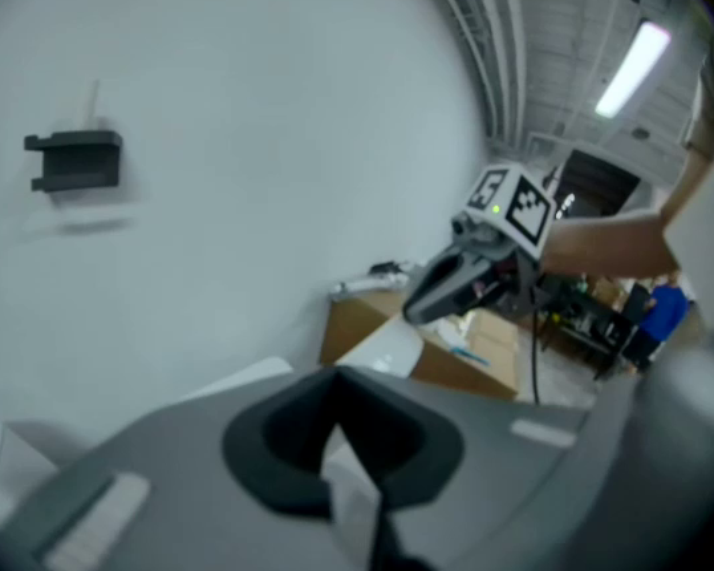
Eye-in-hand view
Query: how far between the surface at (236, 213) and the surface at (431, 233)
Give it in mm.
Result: 1668 millimeters.
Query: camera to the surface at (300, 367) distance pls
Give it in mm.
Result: 980 millimeters.
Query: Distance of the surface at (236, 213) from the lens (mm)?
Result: 429 millimeters.
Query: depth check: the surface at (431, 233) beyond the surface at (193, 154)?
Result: Yes.
